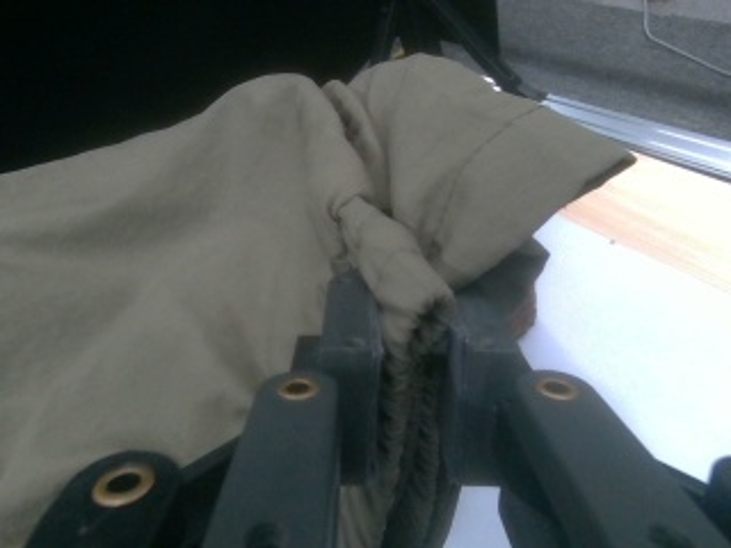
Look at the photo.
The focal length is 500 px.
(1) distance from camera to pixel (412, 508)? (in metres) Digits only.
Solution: 0.094
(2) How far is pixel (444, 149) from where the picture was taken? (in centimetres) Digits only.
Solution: 11.3
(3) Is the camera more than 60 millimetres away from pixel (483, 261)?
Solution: yes
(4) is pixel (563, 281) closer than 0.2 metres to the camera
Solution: no
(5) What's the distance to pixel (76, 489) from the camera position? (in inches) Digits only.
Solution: 2.2
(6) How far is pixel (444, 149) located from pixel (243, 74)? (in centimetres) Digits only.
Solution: 122.1
